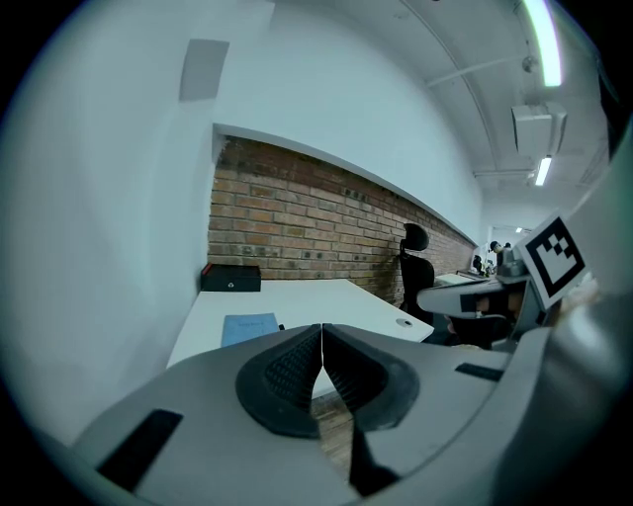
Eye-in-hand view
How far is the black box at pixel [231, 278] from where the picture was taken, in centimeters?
around 54.8 cm
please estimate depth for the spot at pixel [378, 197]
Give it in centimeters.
around 103.0 cm
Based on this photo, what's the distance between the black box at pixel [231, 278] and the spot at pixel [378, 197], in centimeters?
around 105.6 cm
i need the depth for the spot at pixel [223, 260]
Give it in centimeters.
around 64.7 cm
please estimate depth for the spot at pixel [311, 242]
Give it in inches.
around 33.2 in
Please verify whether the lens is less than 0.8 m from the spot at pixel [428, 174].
no
